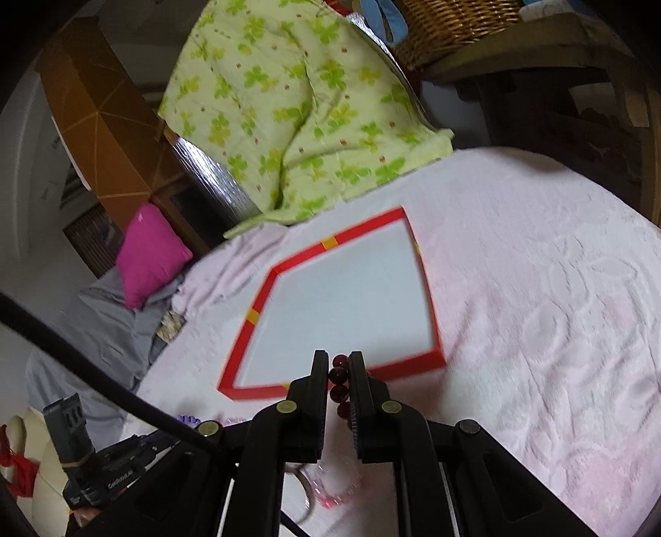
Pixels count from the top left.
distance camera the spot at pixel (382, 275)
Report lengths in mm. 317 mm.
distance camera the spot at pixel (359, 218)
Report lengths in mm. 507 mm.
distance camera the spot at pixel (502, 125)
Report lengths in mm. 655 mm.
distance camera the spot at pixel (129, 336)
Report lengths in mm. 704 mm.
distance camera the spot at pixel (372, 191)
Report lengths in mm. 599 mm.
distance camera the spot at pixel (292, 110)
Report lengths in mm. 722 mm.
Determine whether the spot at pixel (419, 309) is positioned at a distance of less than 500 mm from the camera. (yes/no) yes
